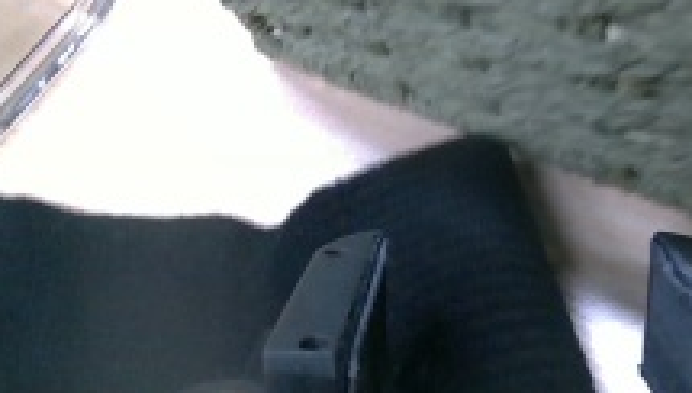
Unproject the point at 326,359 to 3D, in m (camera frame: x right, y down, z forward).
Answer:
(-0.002, 0.015, 0.067)

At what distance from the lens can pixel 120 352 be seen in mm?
149

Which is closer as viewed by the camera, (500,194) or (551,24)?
(551,24)

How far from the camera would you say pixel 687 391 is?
0.249ft

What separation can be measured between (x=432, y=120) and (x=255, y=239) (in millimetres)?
47

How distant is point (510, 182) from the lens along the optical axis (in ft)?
0.434

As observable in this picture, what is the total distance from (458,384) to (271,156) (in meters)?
0.099

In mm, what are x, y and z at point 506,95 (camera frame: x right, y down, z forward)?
(29, -18, 125)

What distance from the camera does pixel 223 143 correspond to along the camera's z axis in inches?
7.60

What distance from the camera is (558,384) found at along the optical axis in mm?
90

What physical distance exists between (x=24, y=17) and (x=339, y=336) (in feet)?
0.872

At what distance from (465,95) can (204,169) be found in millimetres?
81

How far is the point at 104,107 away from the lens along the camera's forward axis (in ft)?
0.763

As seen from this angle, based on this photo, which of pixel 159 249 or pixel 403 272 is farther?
pixel 159 249

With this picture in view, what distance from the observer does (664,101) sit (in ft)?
0.313

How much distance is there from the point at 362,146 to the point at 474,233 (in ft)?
0.185

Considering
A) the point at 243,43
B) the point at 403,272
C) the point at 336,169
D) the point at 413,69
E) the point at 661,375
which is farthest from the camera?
the point at 243,43

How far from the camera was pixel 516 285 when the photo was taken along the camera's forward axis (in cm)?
10.3

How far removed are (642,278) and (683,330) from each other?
0.039 m

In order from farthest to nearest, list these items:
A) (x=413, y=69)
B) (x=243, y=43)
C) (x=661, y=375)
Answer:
(x=243, y=43) → (x=413, y=69) → (x=661, y=375)

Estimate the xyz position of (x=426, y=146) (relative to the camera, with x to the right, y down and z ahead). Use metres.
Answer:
(0.017, -0.010, 0.148)

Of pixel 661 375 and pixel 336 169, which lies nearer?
pixel 661 375

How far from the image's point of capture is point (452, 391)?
96 mm
